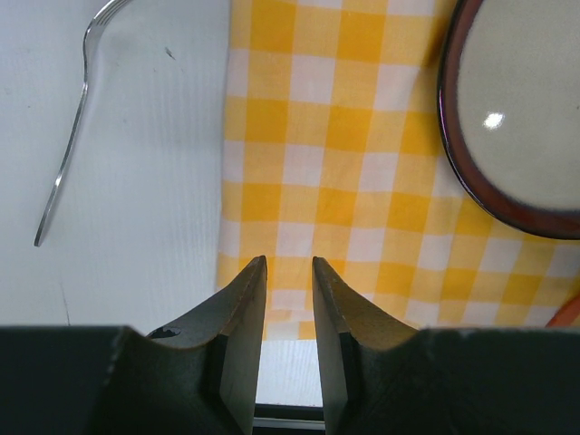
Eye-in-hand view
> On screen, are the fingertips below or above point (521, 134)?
below
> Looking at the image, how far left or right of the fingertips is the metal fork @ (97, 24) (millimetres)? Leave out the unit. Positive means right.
-108
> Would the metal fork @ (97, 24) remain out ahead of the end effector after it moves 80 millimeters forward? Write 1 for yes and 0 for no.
1
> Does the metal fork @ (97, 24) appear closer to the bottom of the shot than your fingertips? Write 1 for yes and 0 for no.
0
